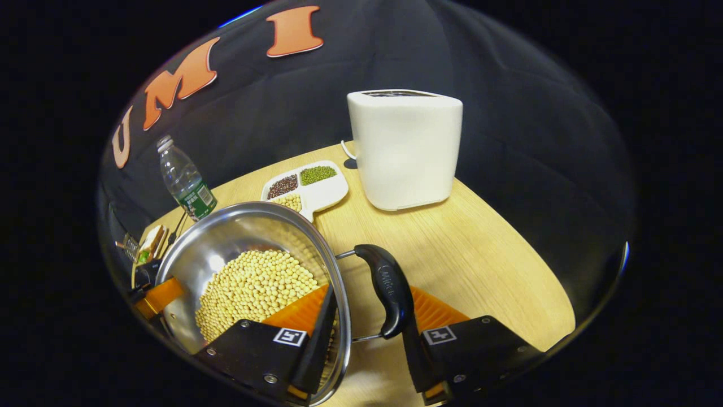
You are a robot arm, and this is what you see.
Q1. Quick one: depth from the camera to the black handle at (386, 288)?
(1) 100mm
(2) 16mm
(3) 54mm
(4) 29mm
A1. 1

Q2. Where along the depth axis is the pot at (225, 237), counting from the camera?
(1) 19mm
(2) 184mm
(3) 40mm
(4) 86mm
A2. 2

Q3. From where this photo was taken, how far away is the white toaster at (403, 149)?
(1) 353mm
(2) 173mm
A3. 2

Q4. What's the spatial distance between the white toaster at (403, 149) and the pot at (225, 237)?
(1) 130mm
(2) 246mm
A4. 2

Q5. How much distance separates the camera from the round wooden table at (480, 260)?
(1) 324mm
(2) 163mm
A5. 2

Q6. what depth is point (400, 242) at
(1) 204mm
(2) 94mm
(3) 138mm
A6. 1

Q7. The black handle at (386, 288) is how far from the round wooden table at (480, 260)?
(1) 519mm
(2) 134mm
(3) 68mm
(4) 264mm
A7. 2

